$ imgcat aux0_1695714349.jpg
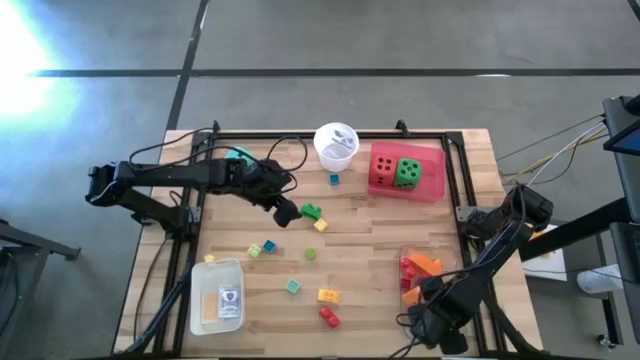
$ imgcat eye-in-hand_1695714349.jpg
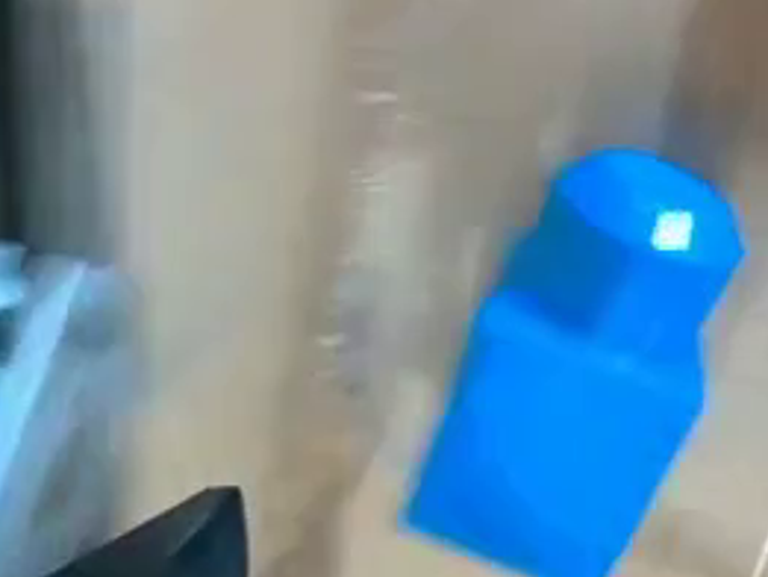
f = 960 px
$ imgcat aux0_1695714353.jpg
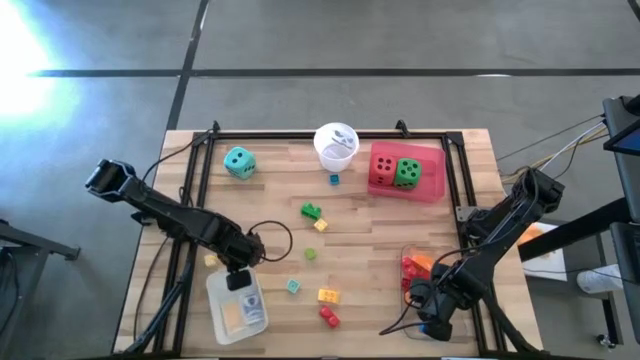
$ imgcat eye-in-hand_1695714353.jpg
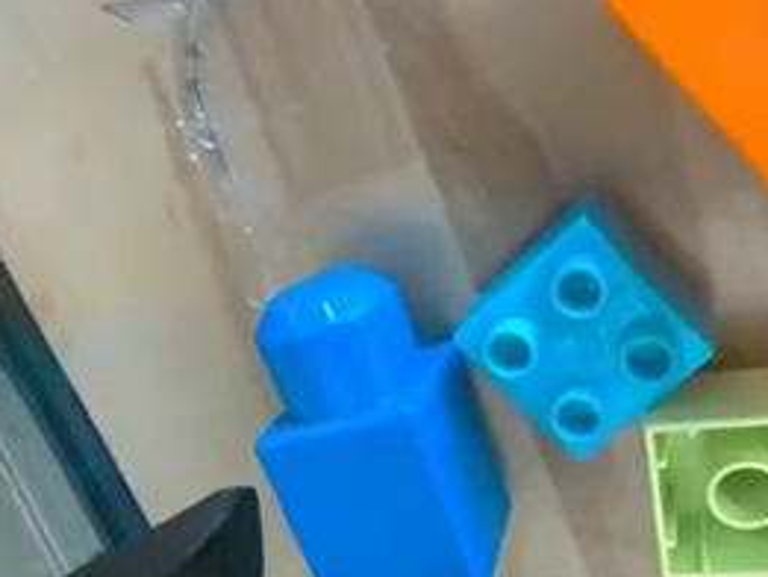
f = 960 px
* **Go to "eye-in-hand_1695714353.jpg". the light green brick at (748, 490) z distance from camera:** 16.8 centimetres.
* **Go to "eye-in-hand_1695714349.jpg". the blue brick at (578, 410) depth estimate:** 12.8 centimetres.
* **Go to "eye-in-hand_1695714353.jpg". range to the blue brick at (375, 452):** 16.5 centimetres.
